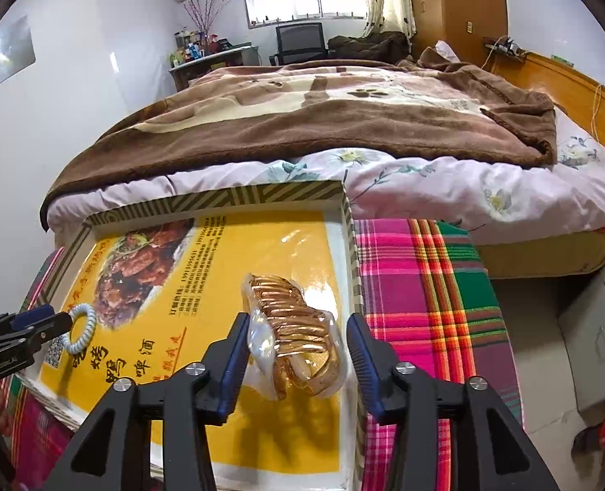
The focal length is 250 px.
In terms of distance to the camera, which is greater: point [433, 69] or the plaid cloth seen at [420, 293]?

Measured from the camera, the farther of point [433, 69] and the plaid cloth seen at [420, 293] is point [433, 69].

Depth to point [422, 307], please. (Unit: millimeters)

The distance from the camera to point [422, 307] is 162 millimeters.

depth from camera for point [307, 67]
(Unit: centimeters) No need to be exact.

Point [307, 67] lies at roughly 129 centimeters from the camera.

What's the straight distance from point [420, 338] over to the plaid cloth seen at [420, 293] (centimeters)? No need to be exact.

Between point [420, 338] and the plaid cloth seen at [420, 293], the distance is 4 centimeters.

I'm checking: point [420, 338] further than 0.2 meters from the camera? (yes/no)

No

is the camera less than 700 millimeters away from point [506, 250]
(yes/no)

Yes

